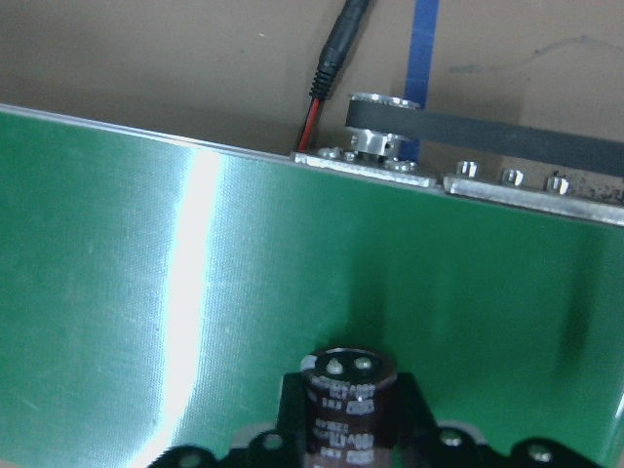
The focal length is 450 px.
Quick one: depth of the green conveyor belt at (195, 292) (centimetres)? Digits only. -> 16.6
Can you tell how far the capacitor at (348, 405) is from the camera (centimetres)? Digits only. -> 13.5
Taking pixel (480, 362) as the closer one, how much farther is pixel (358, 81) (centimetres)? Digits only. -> 5.4
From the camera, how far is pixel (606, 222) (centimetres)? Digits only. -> 13.6
